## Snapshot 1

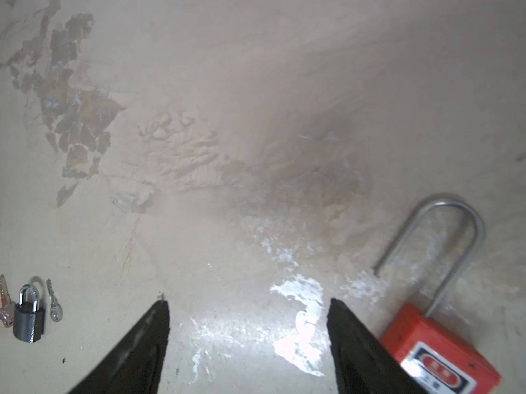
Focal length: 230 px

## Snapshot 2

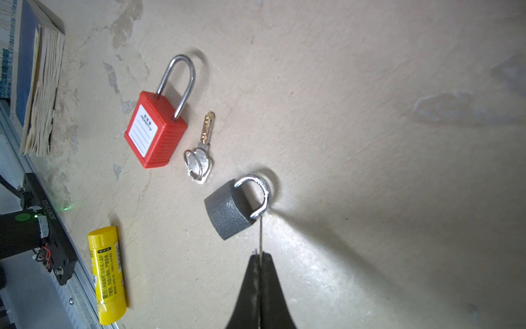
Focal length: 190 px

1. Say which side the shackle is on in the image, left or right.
Left.
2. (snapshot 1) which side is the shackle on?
Right.
